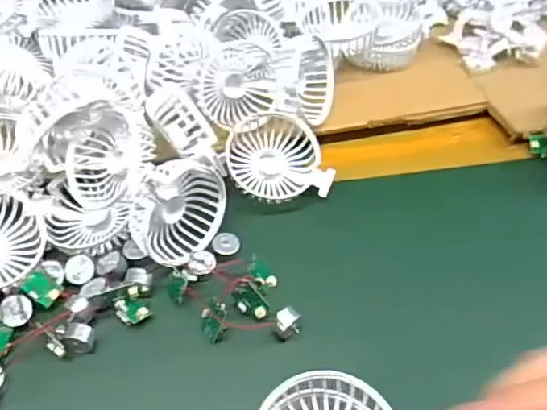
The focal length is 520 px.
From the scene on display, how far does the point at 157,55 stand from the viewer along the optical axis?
50.4 cm

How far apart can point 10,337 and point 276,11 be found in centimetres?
41.2

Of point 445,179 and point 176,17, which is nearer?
point 176,17

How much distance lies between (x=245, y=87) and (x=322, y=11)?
0.159 meters

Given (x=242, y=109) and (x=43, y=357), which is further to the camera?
(x=242, y=109)

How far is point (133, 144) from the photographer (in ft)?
1.426

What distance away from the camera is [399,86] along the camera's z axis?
61.4 cm

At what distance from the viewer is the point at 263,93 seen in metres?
0.539

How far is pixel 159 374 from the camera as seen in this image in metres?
0.404

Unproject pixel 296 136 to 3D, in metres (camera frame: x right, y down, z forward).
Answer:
(0.022, -0.070, 0.527)

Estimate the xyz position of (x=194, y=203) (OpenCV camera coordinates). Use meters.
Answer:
(-0.072, -0.002, 0.465)

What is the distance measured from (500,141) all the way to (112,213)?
1.372ft

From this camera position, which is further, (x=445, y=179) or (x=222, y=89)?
(x=445, y=179)

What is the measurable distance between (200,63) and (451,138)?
0.974 ft

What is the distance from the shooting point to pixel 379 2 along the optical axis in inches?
24.29

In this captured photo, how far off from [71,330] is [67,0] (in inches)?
15.08

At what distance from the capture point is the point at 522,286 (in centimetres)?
57.5

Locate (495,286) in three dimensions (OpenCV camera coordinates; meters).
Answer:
(0.239, 0.087, 0.586)

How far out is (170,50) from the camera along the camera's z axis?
1.666ft

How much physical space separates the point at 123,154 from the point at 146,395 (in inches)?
7.69

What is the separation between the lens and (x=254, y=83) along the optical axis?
538mm

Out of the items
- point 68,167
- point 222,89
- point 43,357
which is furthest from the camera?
point 222,89

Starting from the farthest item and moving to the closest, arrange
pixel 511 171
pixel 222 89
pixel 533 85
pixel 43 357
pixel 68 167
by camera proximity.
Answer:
pixel 533 85 > pixel 511 171 > pixel 222 89 > pixel 68 167 > pixel 43 357
